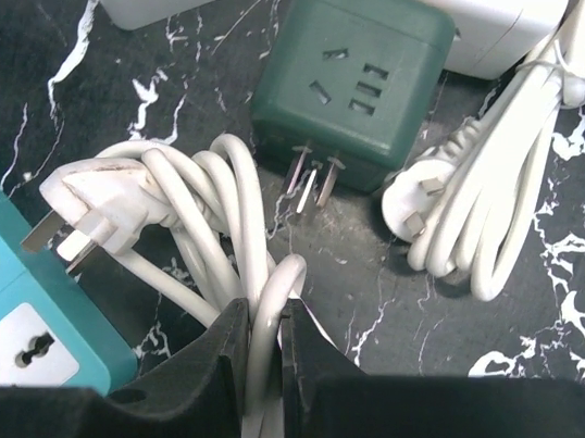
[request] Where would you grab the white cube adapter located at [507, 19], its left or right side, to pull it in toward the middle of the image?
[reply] Left.
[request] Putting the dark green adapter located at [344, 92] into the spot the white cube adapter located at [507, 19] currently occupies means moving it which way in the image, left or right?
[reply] Right.
